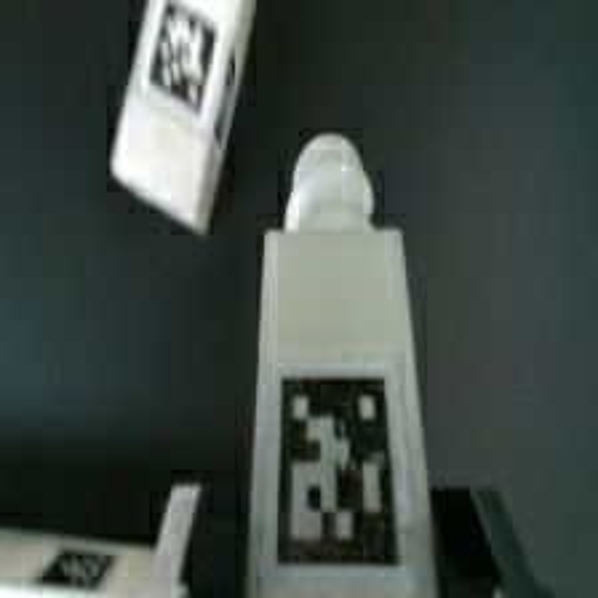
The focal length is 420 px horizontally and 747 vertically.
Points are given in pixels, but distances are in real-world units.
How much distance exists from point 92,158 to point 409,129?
0.436ft

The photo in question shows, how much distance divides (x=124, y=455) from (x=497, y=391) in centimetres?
16.0

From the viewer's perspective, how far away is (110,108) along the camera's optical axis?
173 millimetres

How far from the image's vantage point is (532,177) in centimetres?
18.8

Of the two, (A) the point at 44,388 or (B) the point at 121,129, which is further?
(A) the point at 44,388

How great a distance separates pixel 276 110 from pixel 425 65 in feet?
0.217

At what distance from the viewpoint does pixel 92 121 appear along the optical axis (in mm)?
173

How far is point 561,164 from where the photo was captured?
189 mm

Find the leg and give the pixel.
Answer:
(335, 375)

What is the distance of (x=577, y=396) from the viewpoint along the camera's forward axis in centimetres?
18.9

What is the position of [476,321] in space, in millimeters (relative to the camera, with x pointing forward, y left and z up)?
(186, -76, -7)

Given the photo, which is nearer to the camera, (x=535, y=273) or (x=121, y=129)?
(x=121, y=129)

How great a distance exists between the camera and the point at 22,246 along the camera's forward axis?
0.559 feet

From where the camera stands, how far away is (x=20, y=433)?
170mm

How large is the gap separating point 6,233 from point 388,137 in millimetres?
159

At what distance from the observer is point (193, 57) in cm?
14.8

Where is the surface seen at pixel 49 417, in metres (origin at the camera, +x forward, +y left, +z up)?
(0.171, 0.103, -0.028)
